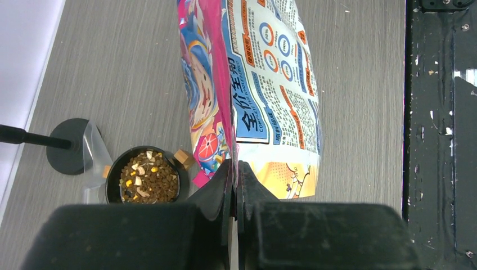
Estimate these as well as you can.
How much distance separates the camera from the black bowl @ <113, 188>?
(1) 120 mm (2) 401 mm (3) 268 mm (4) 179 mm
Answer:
(2) 401 mm
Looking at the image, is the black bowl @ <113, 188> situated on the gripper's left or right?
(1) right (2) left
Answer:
(2) left
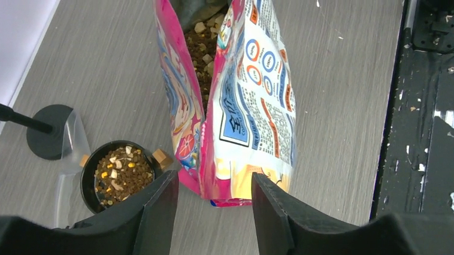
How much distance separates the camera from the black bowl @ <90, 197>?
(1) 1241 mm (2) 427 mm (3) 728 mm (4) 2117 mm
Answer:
(2) 427 mm
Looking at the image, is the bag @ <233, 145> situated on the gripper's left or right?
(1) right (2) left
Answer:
(1) right
